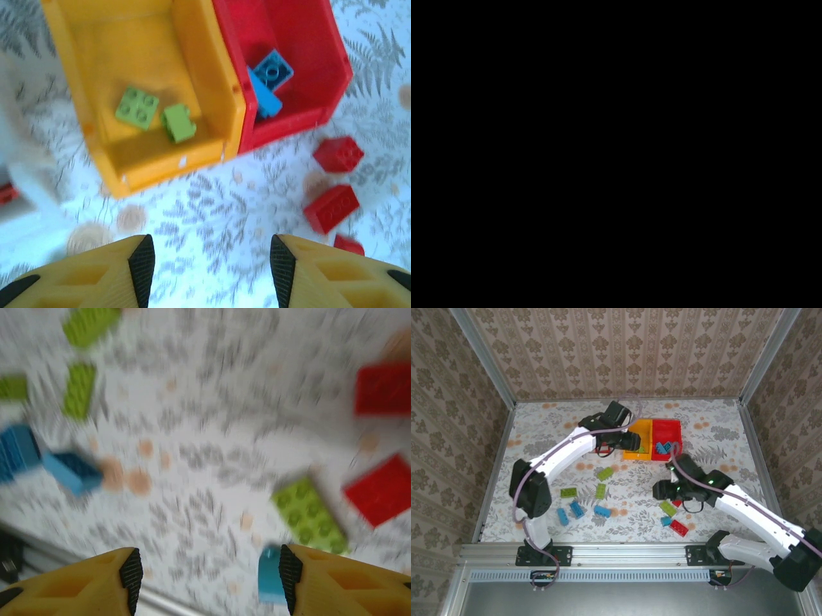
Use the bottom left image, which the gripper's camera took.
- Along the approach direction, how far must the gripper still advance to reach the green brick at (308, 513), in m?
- 0.084 meters along the approach axis.
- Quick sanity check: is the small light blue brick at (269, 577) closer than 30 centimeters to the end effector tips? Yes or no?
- yes
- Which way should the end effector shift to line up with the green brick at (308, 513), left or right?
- I'm going with right.
